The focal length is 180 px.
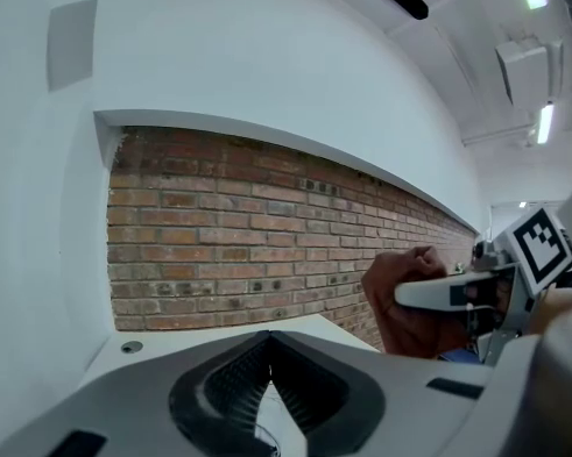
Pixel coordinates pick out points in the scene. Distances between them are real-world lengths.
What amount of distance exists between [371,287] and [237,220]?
50.0 cm

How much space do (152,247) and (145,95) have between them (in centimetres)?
45.6

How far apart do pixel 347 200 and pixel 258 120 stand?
1.880 ft

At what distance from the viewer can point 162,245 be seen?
486 millimetres

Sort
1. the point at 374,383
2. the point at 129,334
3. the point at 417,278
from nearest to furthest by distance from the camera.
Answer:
the point at 374,383 < the point at 417,278 < the point at 129,334

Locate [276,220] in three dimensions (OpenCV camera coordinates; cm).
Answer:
(-3.5, -3.2, 68.1)

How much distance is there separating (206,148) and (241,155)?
129mm

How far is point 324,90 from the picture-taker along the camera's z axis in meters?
0.64

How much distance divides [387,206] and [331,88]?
2.424 ft

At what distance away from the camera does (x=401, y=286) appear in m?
0.17

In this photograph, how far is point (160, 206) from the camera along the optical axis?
1.612ft

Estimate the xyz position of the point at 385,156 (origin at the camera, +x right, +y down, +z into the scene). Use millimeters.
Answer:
(493, -361, 808)

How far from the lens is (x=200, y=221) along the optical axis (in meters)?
0.55

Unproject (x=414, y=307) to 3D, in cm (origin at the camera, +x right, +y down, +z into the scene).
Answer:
(13.6, 8.0, 15.6)

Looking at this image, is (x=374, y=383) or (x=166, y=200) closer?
(x=374, y=383)

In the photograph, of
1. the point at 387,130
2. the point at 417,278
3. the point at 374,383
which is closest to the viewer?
the point at 374,383

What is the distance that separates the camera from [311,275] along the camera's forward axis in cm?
74.7

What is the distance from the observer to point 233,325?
0.58 metres

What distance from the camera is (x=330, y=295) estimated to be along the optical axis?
79.3 centimetres

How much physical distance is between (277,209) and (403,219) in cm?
97.0

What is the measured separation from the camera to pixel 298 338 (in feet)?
0.30

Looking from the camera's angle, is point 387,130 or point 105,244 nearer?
point 105,244

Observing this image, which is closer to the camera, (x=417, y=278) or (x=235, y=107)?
(x=417, y=278)
